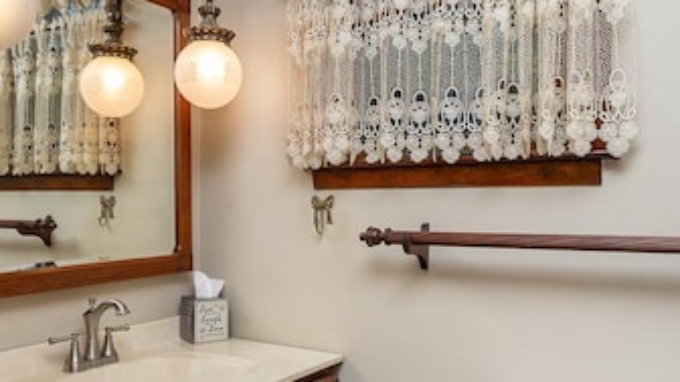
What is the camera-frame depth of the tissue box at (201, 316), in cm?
202.1
